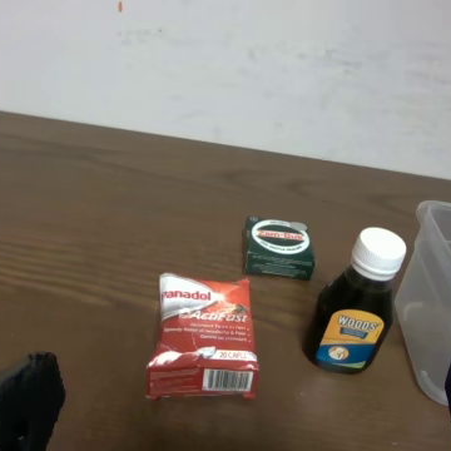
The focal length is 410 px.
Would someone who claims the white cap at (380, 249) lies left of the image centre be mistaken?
Yes.
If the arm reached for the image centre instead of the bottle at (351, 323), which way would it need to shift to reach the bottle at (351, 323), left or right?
Right.
